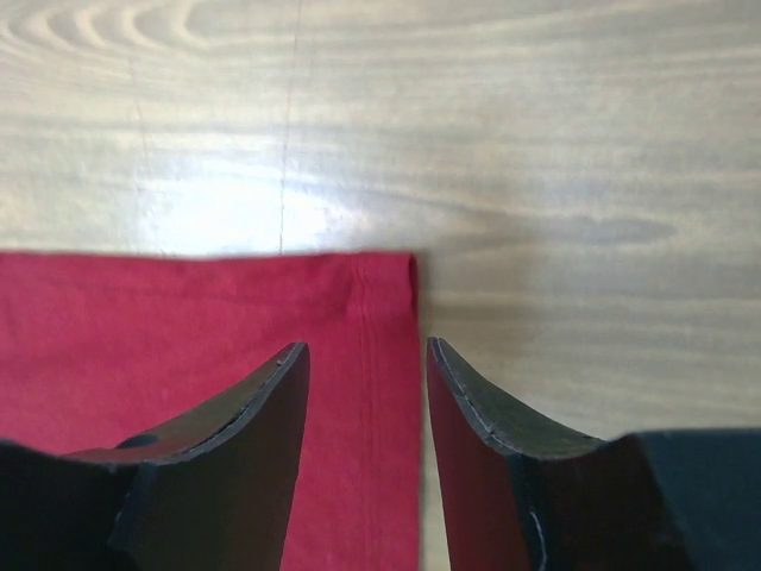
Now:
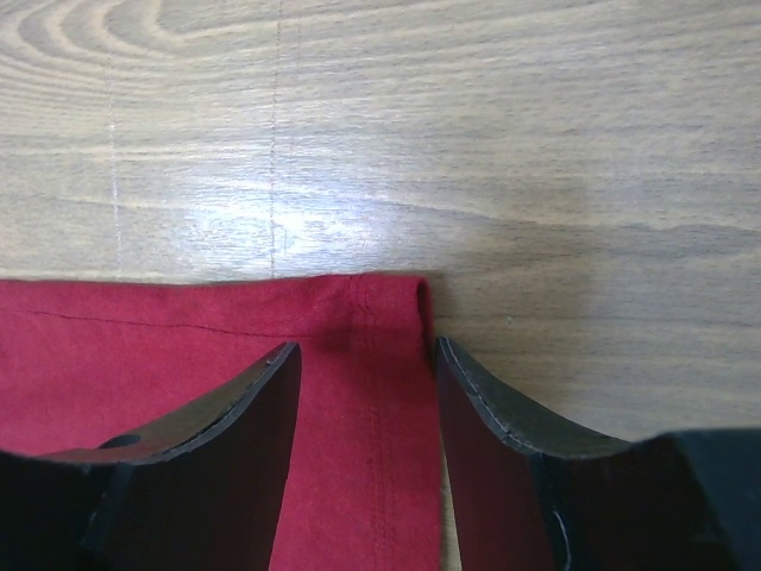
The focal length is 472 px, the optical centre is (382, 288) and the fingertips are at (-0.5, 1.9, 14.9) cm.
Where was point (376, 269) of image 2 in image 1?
[372, 248]
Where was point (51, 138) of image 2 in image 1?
[75, 124]
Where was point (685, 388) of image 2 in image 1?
[615, 346]
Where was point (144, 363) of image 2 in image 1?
[157, 328]
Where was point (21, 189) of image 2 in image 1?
[42, 169]
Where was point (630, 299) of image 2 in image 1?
[577, 276]
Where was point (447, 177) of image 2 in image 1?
[435, 173]
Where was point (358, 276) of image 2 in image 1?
[358, 255]
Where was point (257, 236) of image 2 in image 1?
[268, 216]
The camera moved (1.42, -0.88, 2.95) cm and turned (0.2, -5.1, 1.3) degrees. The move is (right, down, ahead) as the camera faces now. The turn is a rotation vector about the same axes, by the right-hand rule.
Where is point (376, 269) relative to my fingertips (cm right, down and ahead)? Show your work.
In image 1: (372, 248)
Lens distortion: small
With the camera's turn undone = (372, 248) rotated by (-0.2, 5.1, -1.3) degrees = (413, 249)
Disparity in x = 413 − 376 = 37 px
Pixels from centre = 413 − 382 = 31 px
Depth = (focal length × move right − pixels from centre × move ahead) / disparity = (472 × 1.42 − 31 × 2.95) / 37 = (670.24 − 91.45) / 37 = 578.79 / 37 = 15.6 cm
Right of the camera = (x − centre x) × depth / focal length = (376 − 382) × 15.6 / 472 = -0.2 cm
Down from the camera = (y − centre y) × depth / focal length = (269 − 288) × 15.6 / 472 = -0.6 cm
Offset = (right, down, depth) − fingertips = (-0.2, -0.6, 15.6) − (-0.5, 1.9, 14.9) = (0.3, -2.5, 0.7) cm
Between the fingers? no
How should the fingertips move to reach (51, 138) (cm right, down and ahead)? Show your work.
In image 1: (75, 124)
Lens distortion: small
With the camera's turn undone = (75, 124) rotated by (-0.2, 5.1, -1.3) degrees = (129, 140)
Disparity in x = 129 − 51 = 78 px
Pixels from centre = 129 − 382 = -253 px
Depth = (focal length × move right − pixels from centre × move ahead) / disparity = (472 × 1.42 − (-253) × 2.95) / 78 = (670.24 − (-746.35)) / 78 = 1416.59 / 78 = 18.2 cm
Right of the camera ≈ -13.0 cm
Down from the camera ≈ -5.9 cm
Offset = (right, down, depth) − fingertips = (-13.0, -5.9, 18.2) − (-0.5, 1.9, 14.9) = (-12.5, -7.8, 3.3) cm
Between the fingers? no
